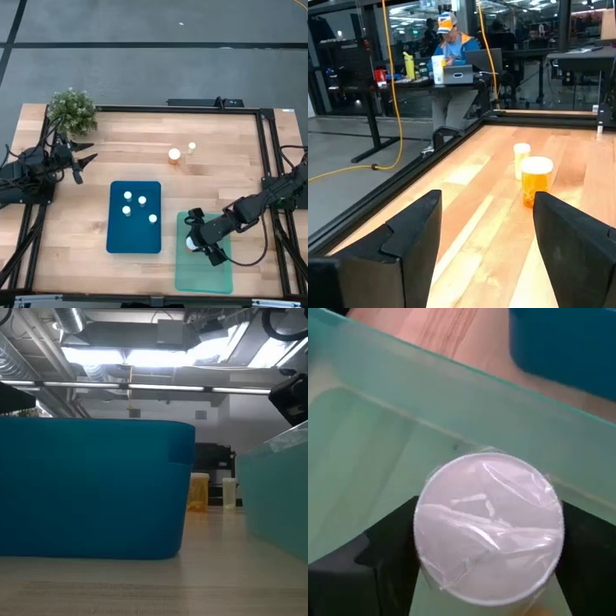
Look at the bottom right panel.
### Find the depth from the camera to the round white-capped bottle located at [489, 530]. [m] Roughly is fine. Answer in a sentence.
The camera sees the round white-capped bottle located at [489, 530] at a depth of 0.08 m.

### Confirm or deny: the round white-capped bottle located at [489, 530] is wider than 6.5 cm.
Nope.

